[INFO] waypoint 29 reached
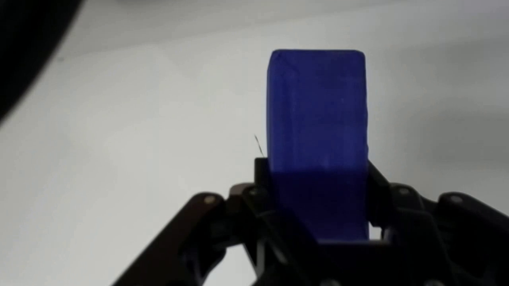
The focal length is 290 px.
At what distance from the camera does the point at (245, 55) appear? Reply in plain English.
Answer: The scene depth at the point at (245, 55) is 54.8 cm.
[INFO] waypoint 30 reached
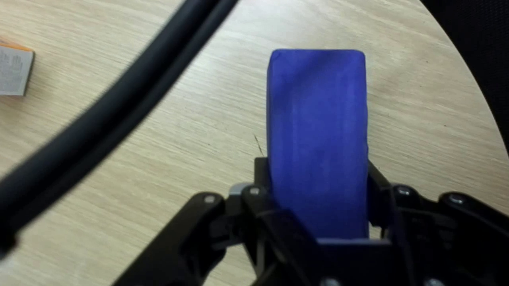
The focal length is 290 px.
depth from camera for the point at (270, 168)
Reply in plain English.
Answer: The point at (270, 168) is at a depth of 14.5 cm.
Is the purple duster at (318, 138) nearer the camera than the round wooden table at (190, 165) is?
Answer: yes
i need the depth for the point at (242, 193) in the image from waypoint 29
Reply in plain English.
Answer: From the lens, the point at (242, 193) in the image from waypoint 29 is about 12.5 cm away.
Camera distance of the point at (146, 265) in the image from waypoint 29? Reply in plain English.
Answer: The point at (146, 265) in the image from waypoint 29 has a depth from the camera of 8.4 cm.
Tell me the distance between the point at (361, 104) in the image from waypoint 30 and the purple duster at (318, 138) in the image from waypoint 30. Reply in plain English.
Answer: The point at (361, 104) in the image from waypoint 30 and the purple duster at (318, 138) in the image from waypoint 30 are 2.7 cm apart.
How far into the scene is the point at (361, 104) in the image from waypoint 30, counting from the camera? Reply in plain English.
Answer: The distance between the lens and the point at (361, 104) in the image from waypoint 30 is 14.3 cm.
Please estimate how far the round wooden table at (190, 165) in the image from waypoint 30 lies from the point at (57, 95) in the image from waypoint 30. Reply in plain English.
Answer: Straight-line distance, the round wooden table at (190, 165) in the image from waypoint 30 to the point at (57, 95) in the image from waypoint 30: 16.3 cm.
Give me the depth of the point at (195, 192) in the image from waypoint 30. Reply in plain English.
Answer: The camera is separated from the point at (195, 192) in the image from waypoint 30 by 31.0 cm.
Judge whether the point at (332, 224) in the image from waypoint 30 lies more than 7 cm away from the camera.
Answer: yes
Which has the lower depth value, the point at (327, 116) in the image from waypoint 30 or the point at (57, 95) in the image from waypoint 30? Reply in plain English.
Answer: Between the point at (57, 95) in the image from waypoint 30 and the point at (327, 116) in the image from waypoint 30, the nearer to the camera turns out to be the point at (327, 116) in the image from waypoint 30.
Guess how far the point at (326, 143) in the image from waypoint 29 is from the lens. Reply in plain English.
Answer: Along the camera's viewing axis, the point at (326, 143) in the image from waypoint 29 is 14.1 cm out.
